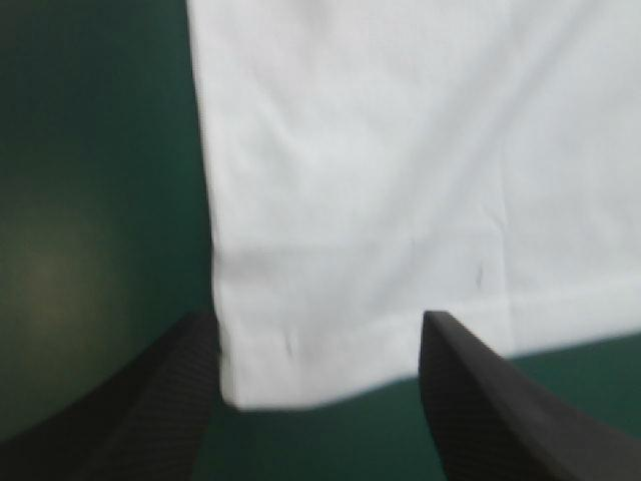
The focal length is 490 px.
**Depth estimate for the T-shirt seen at x=401, y=150, please. Answer in inches.**
7.9 inches

**Give me the range from the camera to the point at x=276, y=192. Answer in inches.**
7.7 inches

**Given 3 inches, is the teal-green cover seen at x=91, y=150 nearer the camera than that? True or false?**
false

